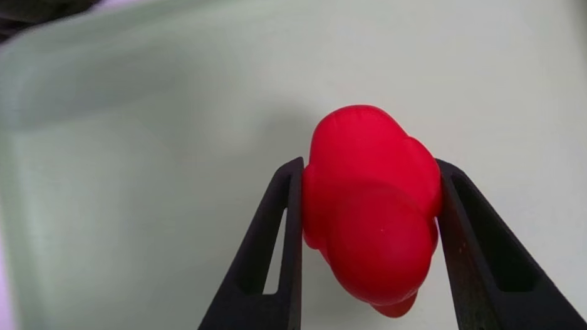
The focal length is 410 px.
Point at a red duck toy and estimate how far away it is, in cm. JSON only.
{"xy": [370, 206], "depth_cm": 10.8}
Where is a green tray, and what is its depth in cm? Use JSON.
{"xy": [123, 206], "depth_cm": 18.5}
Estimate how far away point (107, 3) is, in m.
0.195
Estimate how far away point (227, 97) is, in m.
0.187
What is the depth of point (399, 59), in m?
0.185
